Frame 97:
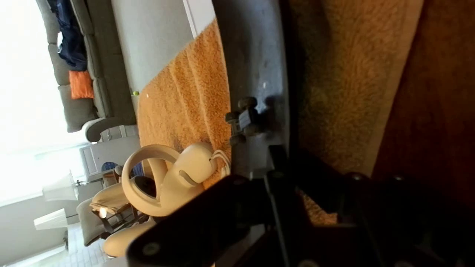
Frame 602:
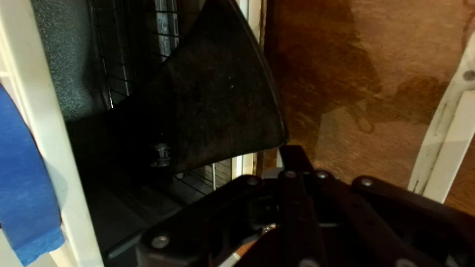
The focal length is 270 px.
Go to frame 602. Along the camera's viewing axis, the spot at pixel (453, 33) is 0.17 meters out.
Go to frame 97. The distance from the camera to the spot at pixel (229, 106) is 0.26 meters.
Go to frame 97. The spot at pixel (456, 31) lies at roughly 0.11 meters from the camera.
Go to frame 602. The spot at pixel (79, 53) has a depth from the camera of 0.36 meters.
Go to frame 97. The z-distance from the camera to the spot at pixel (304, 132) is 0.18 meters.
